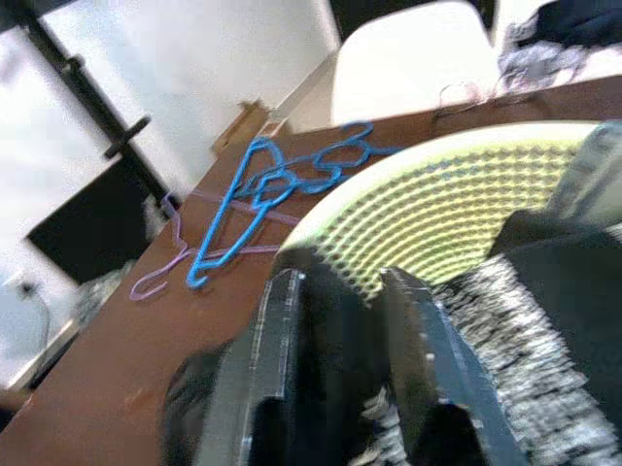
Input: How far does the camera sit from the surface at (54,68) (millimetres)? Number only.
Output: 1215
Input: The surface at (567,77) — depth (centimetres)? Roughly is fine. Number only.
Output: 77
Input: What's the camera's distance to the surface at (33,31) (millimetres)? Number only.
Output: 1160
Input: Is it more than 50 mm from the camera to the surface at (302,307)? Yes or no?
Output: Yes.
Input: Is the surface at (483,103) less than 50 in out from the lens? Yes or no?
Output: Yes.
